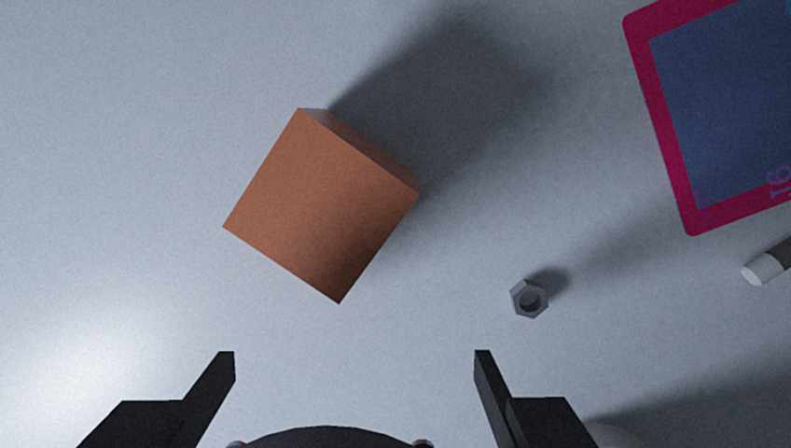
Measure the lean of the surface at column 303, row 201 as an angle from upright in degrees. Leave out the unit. 90
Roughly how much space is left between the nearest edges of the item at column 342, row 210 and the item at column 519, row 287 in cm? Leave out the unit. 5.6
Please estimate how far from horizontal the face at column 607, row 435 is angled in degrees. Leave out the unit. 90
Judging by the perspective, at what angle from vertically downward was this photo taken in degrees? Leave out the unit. 14
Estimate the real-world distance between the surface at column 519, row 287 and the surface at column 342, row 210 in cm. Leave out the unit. 8.2
